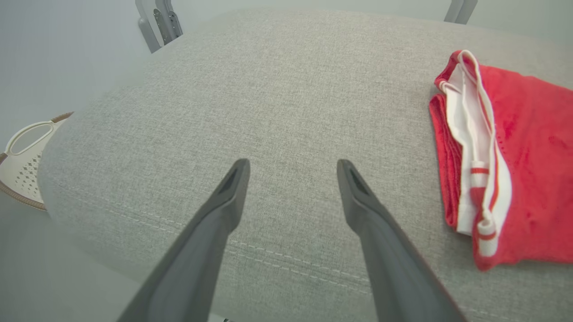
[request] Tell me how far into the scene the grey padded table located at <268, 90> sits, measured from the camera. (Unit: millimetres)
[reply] I'd say 217 mm.
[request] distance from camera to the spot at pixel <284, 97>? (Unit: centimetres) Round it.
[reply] Around 21 cm.
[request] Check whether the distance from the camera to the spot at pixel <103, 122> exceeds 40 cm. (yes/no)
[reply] No
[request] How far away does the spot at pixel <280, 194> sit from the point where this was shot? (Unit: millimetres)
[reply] Roughly 156 mm from the viewpoint.
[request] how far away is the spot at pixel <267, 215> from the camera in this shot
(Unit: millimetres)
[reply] 150 mm.
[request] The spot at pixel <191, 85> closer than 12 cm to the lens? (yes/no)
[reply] No
